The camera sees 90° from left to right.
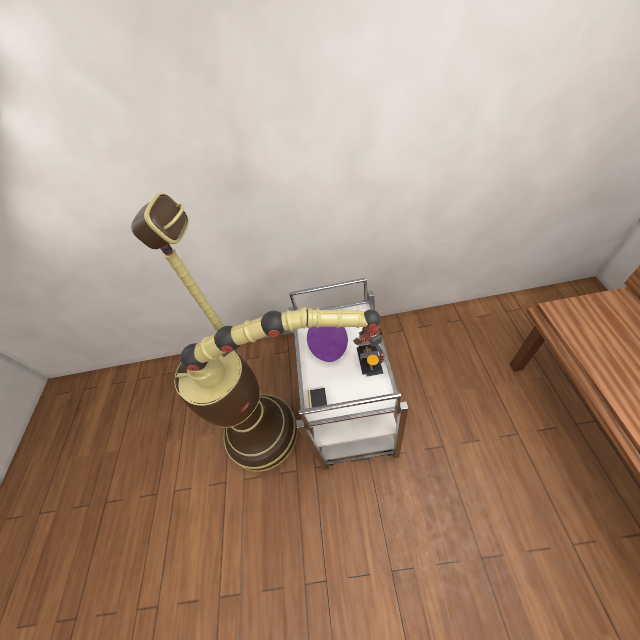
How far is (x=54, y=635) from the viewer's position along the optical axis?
1.92 m

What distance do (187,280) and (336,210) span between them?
109.5 centimetres

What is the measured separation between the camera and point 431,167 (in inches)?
73.72

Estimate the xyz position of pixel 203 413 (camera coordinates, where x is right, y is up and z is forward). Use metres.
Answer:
(-0.586, -0.470, 1.604)

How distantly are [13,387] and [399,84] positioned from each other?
3713mm

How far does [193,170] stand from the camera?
1.72 meters

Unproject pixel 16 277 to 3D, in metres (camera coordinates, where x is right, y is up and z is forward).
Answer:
(-2.032, 0.284, 2.135)

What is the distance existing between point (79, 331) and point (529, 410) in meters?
3.54

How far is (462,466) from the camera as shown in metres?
2.13

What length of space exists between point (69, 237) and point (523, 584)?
3.30m

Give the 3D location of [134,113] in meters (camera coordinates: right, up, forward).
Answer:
(-0.866, 0.964, 1.489)

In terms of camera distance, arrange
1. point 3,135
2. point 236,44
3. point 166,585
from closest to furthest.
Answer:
point 236,44 < point 3,135 < point 166,585

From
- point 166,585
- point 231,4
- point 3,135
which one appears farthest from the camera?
point 166,585

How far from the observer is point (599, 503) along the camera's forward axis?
1.91 meters

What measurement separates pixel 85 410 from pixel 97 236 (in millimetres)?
1733

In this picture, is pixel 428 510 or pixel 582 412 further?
pixel 582 412

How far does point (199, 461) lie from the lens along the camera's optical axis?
7.921 feet

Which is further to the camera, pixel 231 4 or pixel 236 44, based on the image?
pixel 236 44

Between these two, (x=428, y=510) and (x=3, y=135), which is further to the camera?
(x=428, y=510)

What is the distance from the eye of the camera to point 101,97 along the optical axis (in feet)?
4.68

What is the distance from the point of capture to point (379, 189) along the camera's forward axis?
194.4 centimetres

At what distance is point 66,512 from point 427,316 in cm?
322.5

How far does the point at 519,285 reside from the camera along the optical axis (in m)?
2.85
